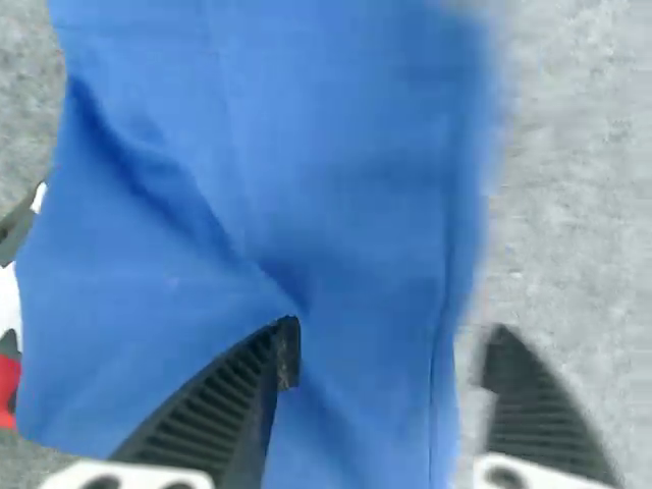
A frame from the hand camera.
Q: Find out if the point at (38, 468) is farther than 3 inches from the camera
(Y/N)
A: Y
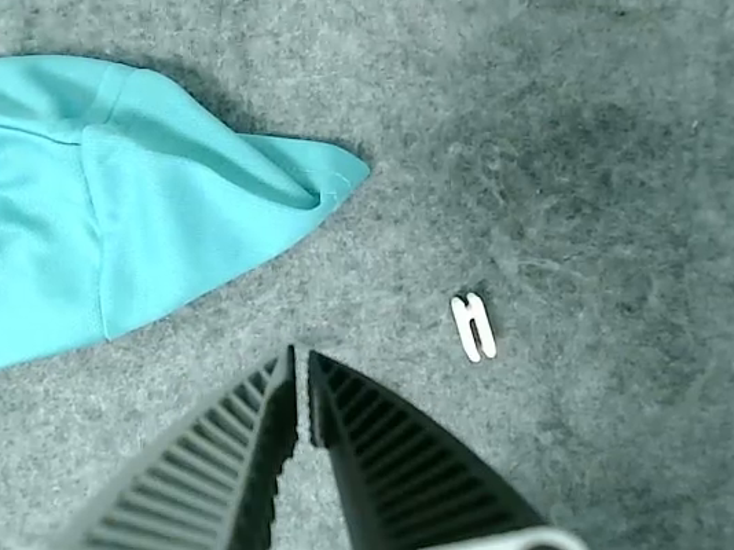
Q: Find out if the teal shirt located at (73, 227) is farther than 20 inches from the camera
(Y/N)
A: N
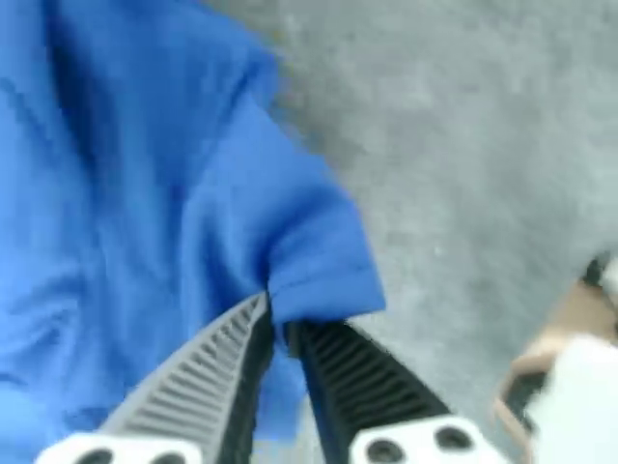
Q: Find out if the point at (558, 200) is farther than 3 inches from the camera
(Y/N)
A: Y
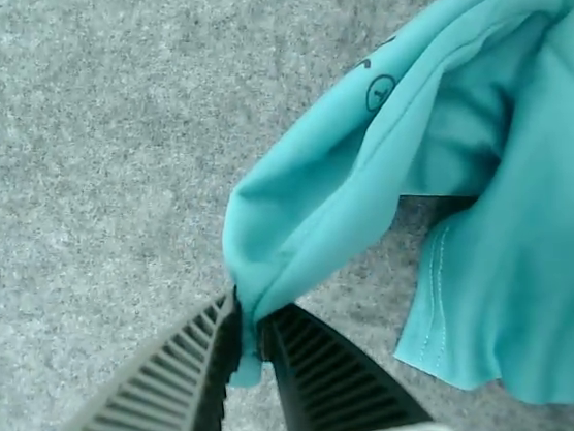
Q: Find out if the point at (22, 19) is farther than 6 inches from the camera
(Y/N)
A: Y
